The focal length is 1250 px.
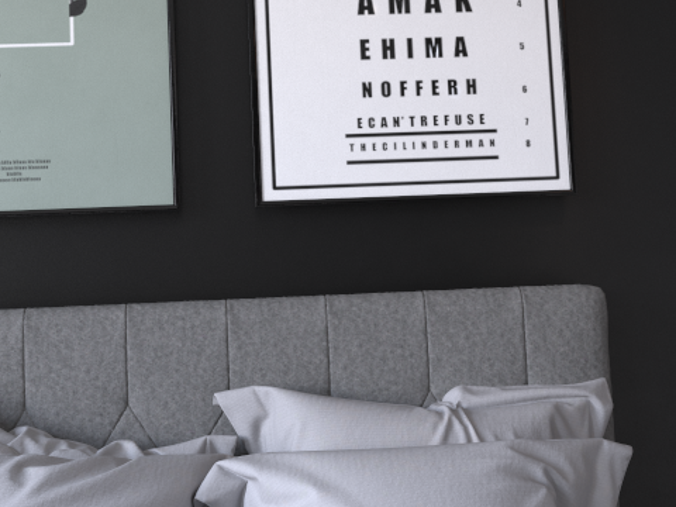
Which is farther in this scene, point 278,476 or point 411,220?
point 411,220

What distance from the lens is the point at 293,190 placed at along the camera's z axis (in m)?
3.01

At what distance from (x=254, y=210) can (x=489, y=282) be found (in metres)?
0.61

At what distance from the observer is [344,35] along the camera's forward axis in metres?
3.04

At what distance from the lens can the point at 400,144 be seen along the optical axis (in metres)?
3.04

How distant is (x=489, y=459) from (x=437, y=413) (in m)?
0.31

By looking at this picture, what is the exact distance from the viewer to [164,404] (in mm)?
2838

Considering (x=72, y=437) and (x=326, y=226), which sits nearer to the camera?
(x=72, y=437)

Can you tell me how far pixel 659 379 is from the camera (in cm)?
313

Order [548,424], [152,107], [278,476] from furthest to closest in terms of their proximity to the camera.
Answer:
[152,107] > [548,424] > [278,476]

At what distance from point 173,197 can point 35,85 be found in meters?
0.43

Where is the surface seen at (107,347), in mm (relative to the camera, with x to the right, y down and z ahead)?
(-523, 211, 2843)

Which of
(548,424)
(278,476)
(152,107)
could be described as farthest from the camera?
(152,107)

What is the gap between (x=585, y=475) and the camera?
8.41ft

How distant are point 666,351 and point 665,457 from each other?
26 cm

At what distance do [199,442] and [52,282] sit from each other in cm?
57

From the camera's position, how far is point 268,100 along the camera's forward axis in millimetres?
3019

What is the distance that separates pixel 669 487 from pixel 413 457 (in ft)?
3.11

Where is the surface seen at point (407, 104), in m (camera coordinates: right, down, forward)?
(0.17, -0.36, 3.05)

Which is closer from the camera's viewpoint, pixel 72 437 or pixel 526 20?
pixel 72 437

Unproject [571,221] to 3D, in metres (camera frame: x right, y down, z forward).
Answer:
(0.58, -0.08, 3.13)

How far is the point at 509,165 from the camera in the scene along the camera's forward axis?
3068 millimetres

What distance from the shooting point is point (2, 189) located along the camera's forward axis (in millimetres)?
2951
